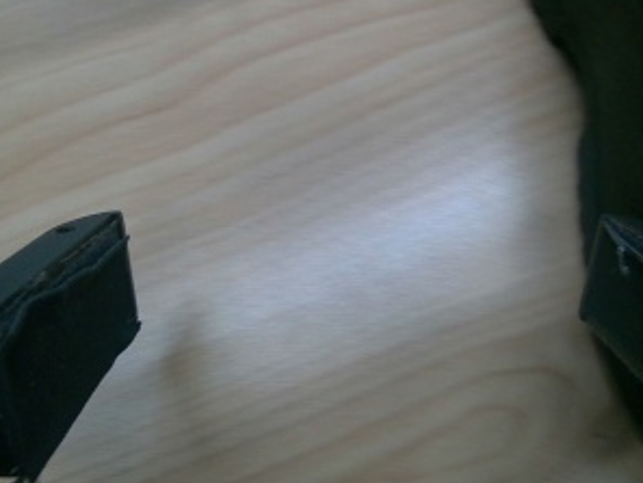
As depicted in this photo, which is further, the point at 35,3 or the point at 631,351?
the point at 35,3

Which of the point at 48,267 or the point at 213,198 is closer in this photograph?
the point at 48,267

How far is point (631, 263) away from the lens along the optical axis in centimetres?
7.6

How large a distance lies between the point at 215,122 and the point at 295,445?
8.7 centimetres

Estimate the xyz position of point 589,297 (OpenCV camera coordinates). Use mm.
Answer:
(50, 10, 86)

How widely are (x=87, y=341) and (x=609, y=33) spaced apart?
12.6cm

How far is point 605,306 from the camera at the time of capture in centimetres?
8.3

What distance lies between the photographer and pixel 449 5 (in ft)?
0.495

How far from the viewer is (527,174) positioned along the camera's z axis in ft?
0.408

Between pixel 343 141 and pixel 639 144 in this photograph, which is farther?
pixel 343 141

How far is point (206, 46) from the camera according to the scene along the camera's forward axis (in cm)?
14.5

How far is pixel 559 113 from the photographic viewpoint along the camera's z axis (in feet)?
0.434

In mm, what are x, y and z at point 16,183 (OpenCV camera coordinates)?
(-82, -16, 126)

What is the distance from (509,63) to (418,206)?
5.9 centimetres

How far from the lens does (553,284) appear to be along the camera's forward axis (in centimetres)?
11.2

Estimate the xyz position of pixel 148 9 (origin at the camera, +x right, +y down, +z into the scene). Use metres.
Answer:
(-0.056, -0.076, 0.152)

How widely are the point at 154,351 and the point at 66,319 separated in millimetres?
39

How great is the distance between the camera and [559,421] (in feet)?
0.327

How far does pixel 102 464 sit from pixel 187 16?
130 mm

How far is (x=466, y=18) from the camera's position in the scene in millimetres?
148

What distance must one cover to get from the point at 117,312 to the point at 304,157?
0.064m

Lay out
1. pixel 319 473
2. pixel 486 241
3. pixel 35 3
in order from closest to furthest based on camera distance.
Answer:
pixel 319 473, pixel 486 241, pixel 35 3

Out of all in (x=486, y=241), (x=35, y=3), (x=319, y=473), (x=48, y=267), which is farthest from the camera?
(x=35, y=3)
